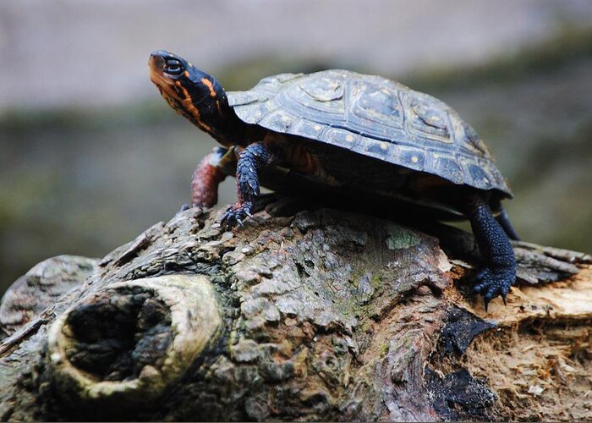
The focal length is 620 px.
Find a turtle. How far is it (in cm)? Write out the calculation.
Position in the image: (344, 149)
Edges: (151, 80), (512, 197)
Size in the image = sqrt((512 - 151)^2 + (197 - 80)^2) = 379 px
Physical size: about 13.4 cm
Depth = focal length * physical size / size in the image = 620 * 13.4 / 379 = 21.9 cm
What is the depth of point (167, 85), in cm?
21.4
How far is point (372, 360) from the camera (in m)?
0.178
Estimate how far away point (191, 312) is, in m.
0.159
